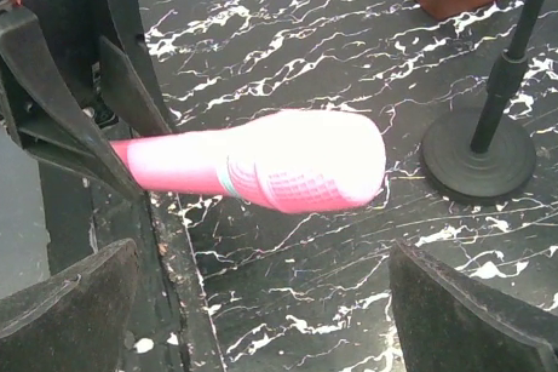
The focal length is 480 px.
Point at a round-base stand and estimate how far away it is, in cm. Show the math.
Position in the image: (473, 178)
Edge pixels: (421, 157), (535, 157)
Apparent span = 535 - 421 = 114 px
Actual span: about 10.7 cm
Distance from the camera = focal length * actual span / apparent span = 480 * 10.7 / 114 = 45.1 cm
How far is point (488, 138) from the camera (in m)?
0.44
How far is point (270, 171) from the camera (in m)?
0.19
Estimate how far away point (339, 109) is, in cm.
53.8
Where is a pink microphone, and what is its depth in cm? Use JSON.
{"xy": [293, 160], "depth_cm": 18.8}
